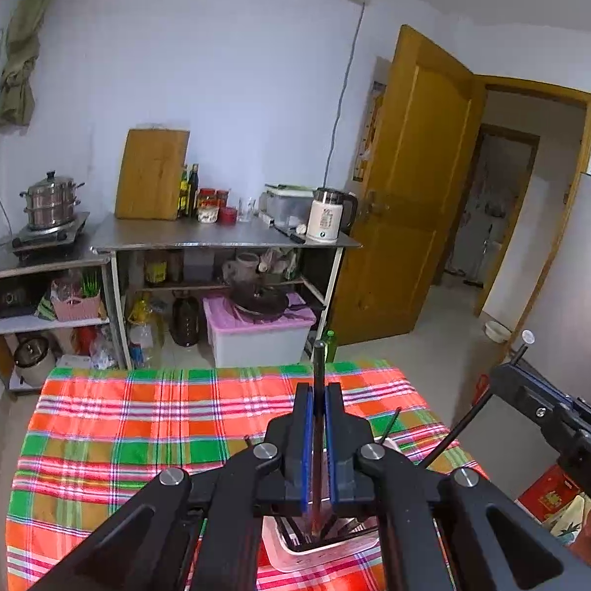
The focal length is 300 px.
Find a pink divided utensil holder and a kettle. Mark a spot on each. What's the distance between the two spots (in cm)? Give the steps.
Pink divided utensil holder: at (71, 309), depth: about 88.2 cm
Kettle: at (325, 218), depth: about 128.9 cm
Offset across the image: about 106.8 cm
Depth offset = 128.9 - 88.2 = 40.7 cm
Total distance = sqrt(offset across the image^2 + depth offset^2) = sqrt(106.8^2 + 40.7^2) = 114.3 cm
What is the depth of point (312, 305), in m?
1.628
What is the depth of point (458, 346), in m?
2.277
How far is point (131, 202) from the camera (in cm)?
116.6
